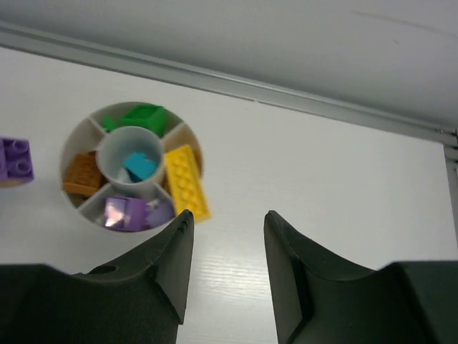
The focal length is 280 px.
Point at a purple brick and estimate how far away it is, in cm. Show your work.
Position in the image: (16, 168)
Edges: (17, 139), (17, 184)
Apparent span = 184 - 139 = 45 px
Physical span ≈ 3.2 cm
Distance = focal length · physical span / apparent span = 280 · 3.2 / 45 = 19.9 cm
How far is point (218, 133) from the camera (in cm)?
43.3
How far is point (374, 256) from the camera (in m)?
0.426
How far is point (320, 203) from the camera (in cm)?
43.3
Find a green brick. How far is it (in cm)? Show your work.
Position in the image: (148, 117)
Edges: (129, 112), (165, 123)
Apparent span = √((165 - 129)² + (123 - 112)²) = 38 px
Physical span ≈ 4.0 cm
Distance = focal length · physical span / apparent span = 280 · 4.0 / 38 = 29.5 cm
